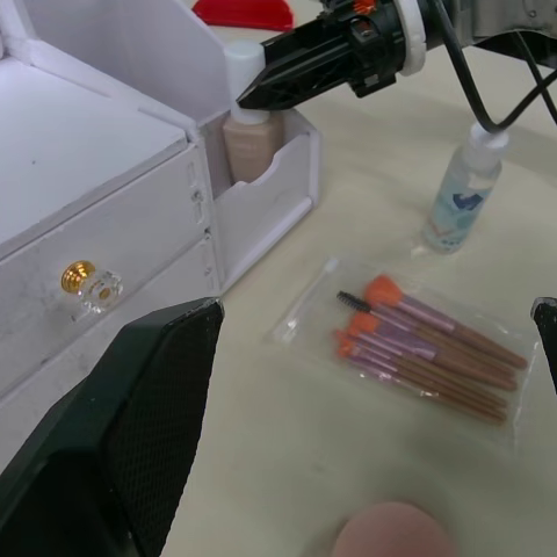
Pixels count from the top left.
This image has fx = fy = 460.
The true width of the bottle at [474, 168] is 3.1 centimeters.
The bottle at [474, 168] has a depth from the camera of 29.0 centimeters.
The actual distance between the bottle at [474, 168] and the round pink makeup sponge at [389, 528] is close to 20.9 centimeters.
